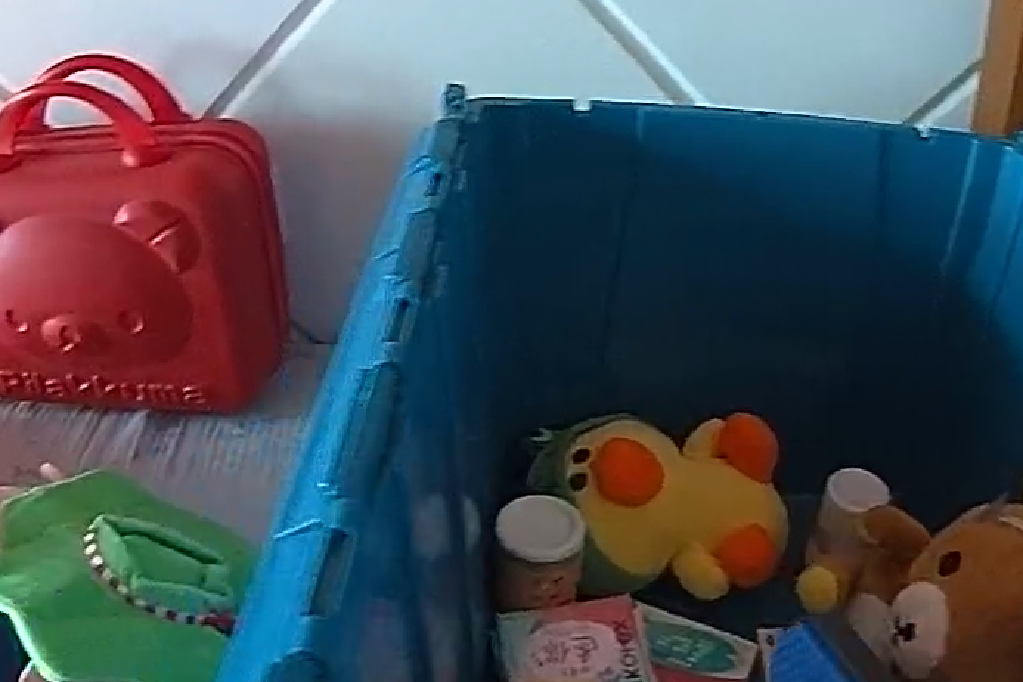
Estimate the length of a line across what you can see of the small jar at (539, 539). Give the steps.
Real size ≈ 6.7 cm
Endpoints: (539, 495), (539, 608)
Size in the image = 608 - 495 = 113 px
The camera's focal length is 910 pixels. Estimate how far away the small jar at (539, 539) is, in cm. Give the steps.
Depth = focal length * real size / size in the image = 910 * 6.7 / 113 = 54.0 cm
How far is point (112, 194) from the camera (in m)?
0.661
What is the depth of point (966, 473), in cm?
52.5
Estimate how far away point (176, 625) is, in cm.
49.1
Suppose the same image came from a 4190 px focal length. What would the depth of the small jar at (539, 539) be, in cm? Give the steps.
Depth = focal length * real size / size in the image = 4190 * 6.7 / 113 = 248.4 cm
